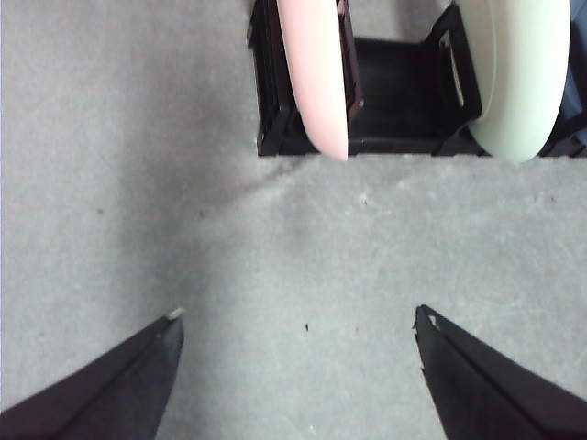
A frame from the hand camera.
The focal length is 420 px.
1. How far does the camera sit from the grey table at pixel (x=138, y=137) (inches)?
~13.2 in.
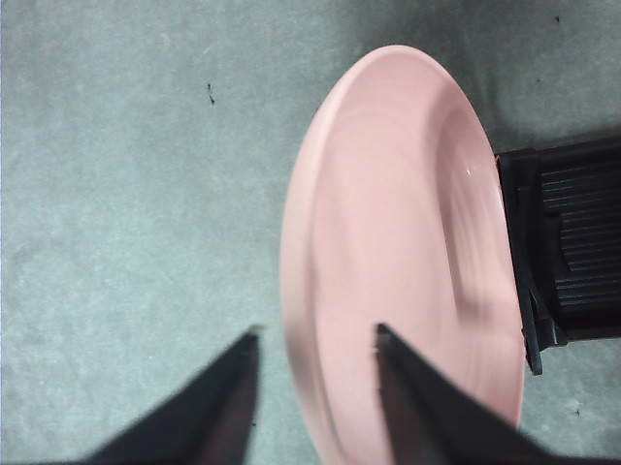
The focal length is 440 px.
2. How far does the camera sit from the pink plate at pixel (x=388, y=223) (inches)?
~7.8 in.
